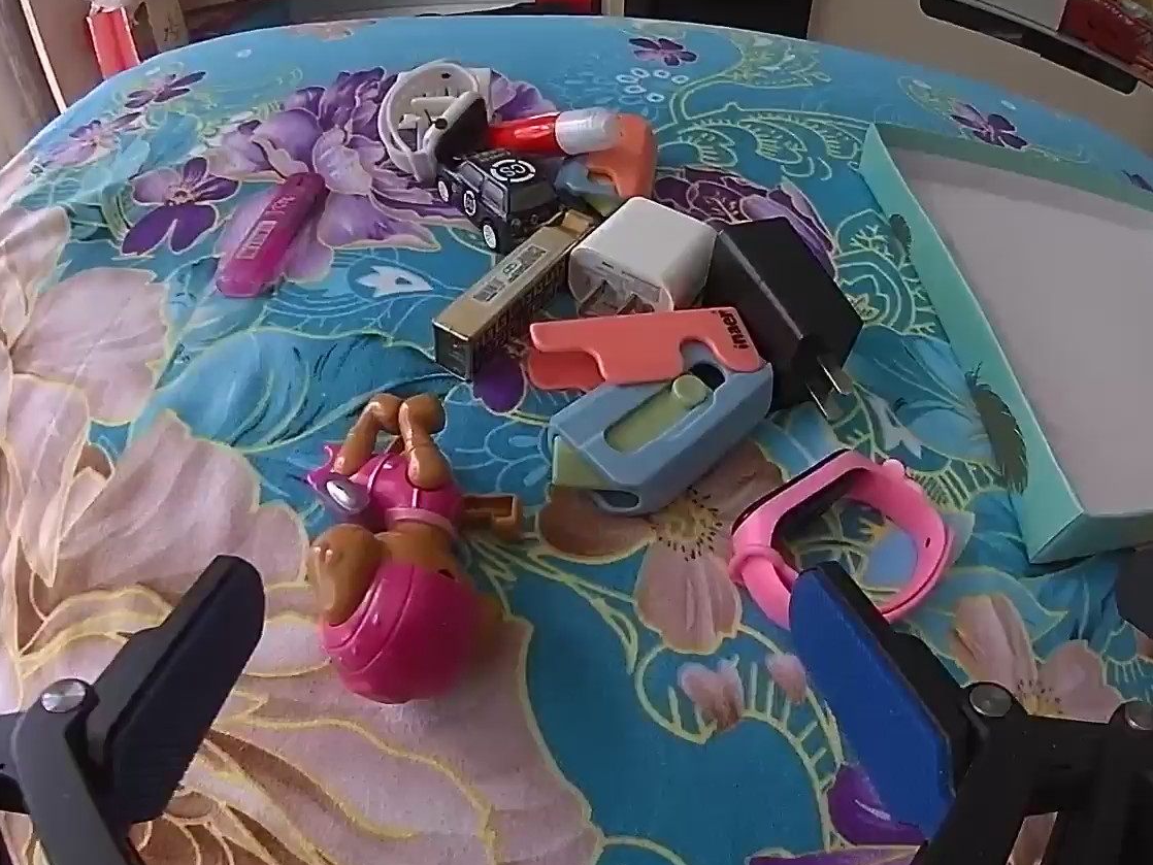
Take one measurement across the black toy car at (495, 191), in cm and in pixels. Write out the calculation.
Actual size ≈ 3.5 cm
Endpoints: (468, 219), (529, 159)
Apparent size = √((529 − 468)² + (219 − 159)²) = 86 px
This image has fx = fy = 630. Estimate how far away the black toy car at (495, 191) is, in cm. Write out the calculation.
Depth = focal length × actual size / apparent size = 630 × 3.5 / 86 = 25.6 cm
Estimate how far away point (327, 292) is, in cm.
23.3
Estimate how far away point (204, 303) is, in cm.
23.1
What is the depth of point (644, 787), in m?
0.122
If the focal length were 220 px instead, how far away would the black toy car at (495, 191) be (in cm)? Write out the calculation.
Depth = focal length × actual size / apparent size = 220 × 3.5 / 86 = 9.0 cm
